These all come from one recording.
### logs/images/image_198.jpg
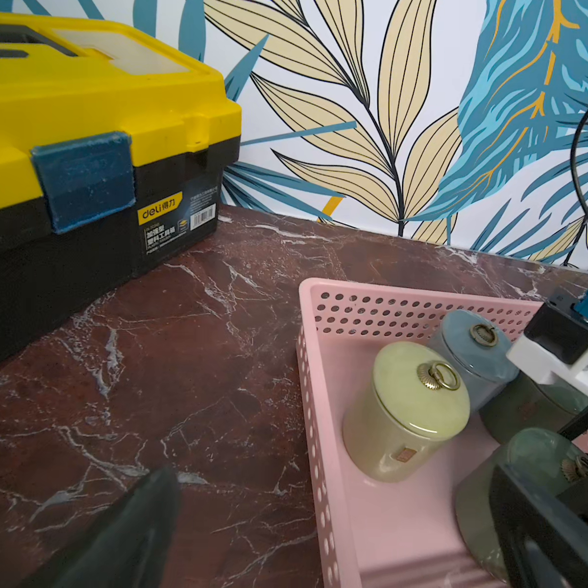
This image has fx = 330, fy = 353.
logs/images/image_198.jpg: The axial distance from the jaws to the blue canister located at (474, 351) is 0.179 metres.
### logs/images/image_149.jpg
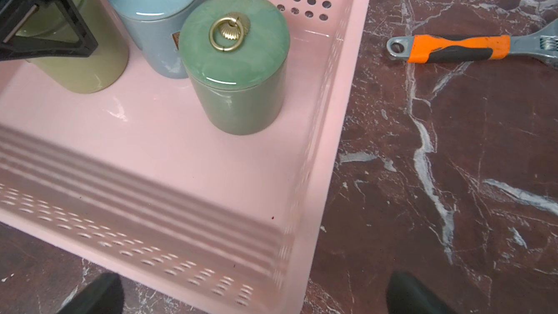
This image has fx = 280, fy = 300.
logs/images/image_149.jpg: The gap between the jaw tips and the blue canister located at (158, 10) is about 0.190 metres.
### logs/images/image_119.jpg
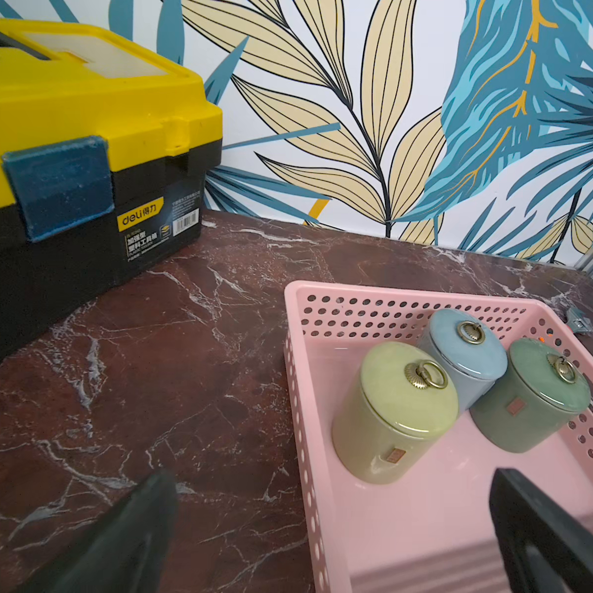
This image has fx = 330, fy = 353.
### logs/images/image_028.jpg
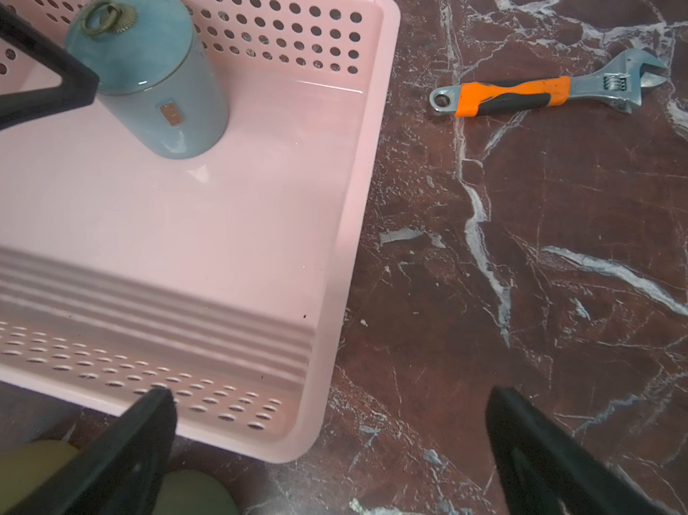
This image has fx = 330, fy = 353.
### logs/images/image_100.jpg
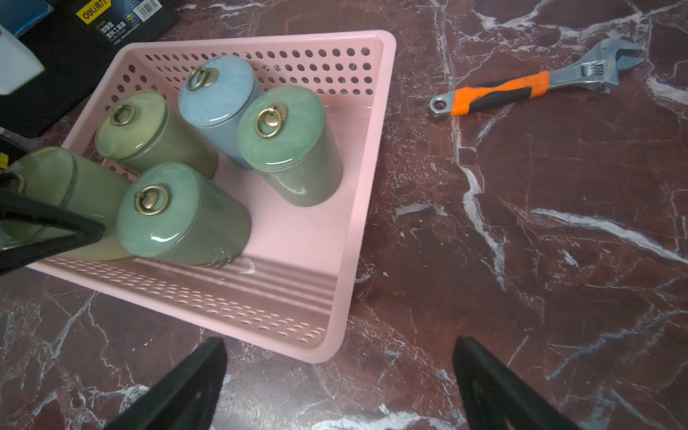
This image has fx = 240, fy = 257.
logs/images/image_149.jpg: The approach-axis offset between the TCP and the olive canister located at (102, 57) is 0.198 metres.
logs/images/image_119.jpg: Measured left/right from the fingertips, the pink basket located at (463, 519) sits 0.114 metres to the right.
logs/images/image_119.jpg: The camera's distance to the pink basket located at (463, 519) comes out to 0.288 metres.
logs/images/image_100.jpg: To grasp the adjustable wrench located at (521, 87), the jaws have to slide right.
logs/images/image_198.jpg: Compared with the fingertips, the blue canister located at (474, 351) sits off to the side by 0.127 metres to the right.
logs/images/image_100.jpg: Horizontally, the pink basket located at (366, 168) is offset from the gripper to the right.
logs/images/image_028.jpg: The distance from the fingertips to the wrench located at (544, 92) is 0.294 metres.
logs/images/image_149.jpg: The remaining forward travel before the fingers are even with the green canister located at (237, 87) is 0.116 metres.
